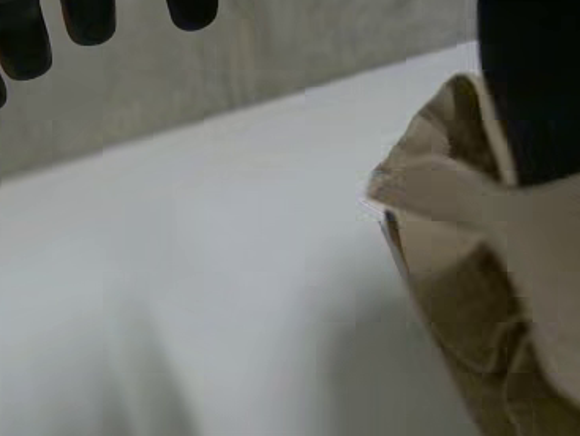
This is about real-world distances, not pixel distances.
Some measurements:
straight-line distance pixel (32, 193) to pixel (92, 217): 4.3 in
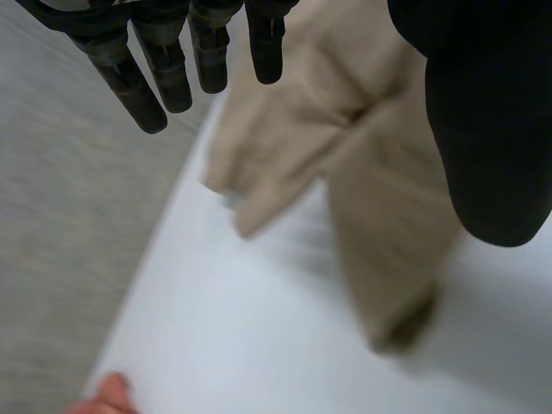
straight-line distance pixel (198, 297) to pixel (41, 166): 12.8 in
